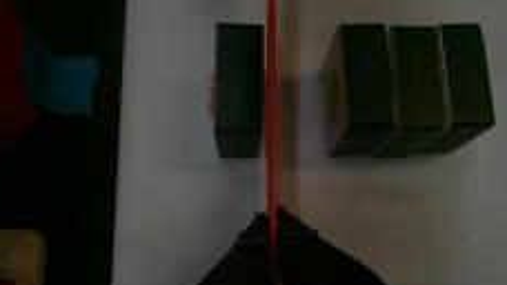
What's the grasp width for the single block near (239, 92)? 1.7 cm.
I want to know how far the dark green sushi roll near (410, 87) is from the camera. 12.3 cm.
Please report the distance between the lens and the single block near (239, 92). 12.4 cm.
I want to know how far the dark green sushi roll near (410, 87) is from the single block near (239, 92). 6.2 cm.
